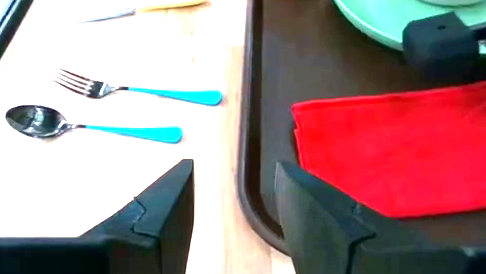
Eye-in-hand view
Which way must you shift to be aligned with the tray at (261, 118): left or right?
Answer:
right
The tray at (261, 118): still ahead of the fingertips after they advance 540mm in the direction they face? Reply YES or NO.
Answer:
NO
